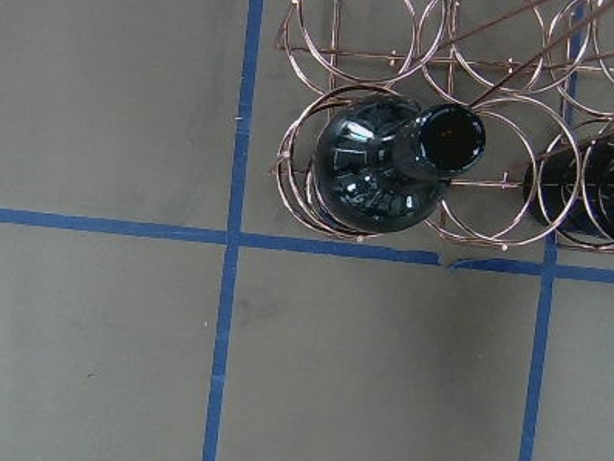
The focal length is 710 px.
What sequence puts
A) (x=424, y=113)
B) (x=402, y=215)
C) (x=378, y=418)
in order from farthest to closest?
(x=378, y=418) > (x=402, y=215) > (x=424, y=113)

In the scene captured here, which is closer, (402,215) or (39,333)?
(402,215)

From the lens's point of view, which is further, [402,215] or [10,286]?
[10,286]

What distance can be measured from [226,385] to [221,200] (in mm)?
137

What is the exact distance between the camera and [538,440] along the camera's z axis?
55.4cm

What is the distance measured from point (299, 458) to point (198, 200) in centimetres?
20.6

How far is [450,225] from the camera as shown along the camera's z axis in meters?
0.541

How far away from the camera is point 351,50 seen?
52.8cm

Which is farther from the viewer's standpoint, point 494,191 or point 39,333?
point 494,191

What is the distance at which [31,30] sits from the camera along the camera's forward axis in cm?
49.6

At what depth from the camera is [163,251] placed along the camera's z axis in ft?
1.681

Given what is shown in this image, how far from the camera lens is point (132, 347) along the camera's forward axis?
0.511m

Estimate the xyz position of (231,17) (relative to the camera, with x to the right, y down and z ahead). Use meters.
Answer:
(-0.055, -0.153, 0.516)

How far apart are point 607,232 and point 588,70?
165 millimetres

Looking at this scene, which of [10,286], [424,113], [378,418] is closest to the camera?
[424,113]

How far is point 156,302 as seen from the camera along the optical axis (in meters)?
0.512

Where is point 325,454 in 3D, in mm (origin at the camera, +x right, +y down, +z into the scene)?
(14, 167, 532)

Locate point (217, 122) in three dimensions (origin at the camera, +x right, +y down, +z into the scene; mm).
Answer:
(-65, -78, 516)

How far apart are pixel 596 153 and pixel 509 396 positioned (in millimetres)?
203

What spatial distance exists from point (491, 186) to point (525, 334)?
0.115m

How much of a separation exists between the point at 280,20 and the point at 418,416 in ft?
1.015

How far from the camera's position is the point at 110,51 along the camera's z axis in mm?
504

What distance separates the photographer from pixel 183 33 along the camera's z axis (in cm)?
51.1
